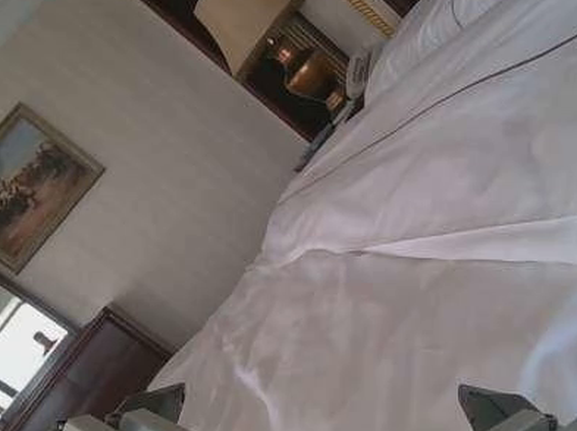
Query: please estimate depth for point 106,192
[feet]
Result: 11.1ft
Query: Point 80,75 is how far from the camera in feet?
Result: 11.2ft
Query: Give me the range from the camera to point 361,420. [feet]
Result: 1.5ft
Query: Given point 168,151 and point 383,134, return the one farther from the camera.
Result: point 168,151
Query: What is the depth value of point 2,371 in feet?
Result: 10.2ft
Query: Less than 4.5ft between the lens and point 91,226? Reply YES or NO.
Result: NO
